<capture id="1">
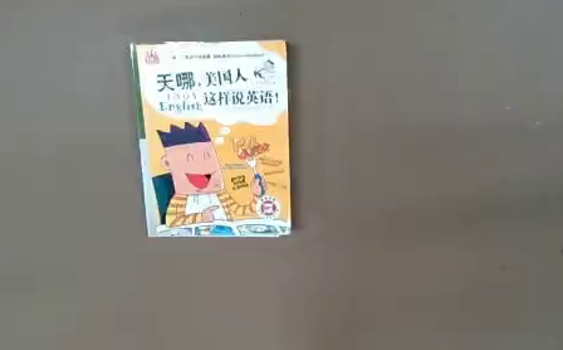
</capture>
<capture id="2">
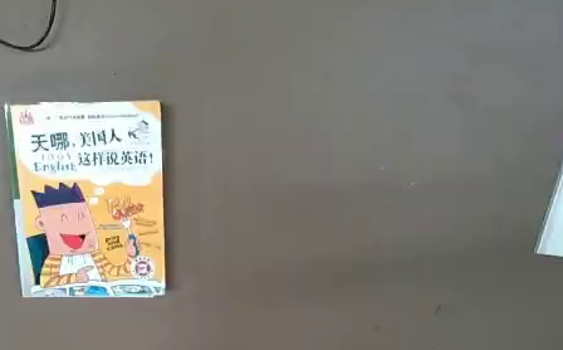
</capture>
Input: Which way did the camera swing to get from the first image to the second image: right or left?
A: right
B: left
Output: A
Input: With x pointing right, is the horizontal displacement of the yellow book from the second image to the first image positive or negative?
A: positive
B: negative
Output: A
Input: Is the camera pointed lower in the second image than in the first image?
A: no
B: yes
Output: A
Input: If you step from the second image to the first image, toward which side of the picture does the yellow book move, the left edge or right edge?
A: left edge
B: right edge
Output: B
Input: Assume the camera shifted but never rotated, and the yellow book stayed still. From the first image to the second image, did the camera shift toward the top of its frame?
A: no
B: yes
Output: B
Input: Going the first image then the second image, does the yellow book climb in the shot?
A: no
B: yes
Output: A
